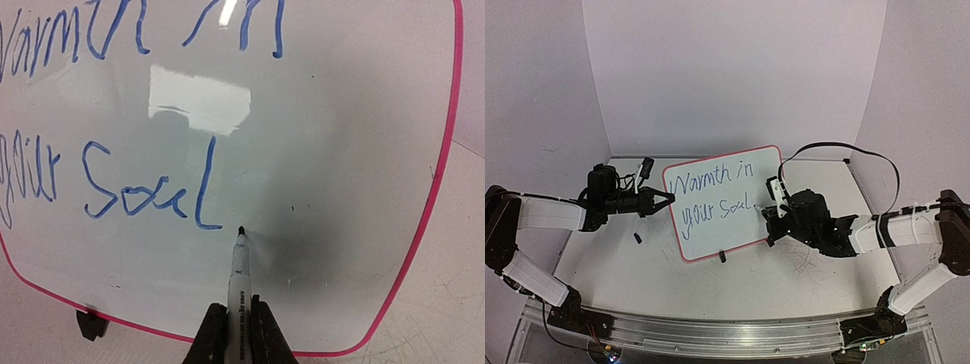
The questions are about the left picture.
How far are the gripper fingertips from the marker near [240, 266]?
Roughly 2.5 cm.

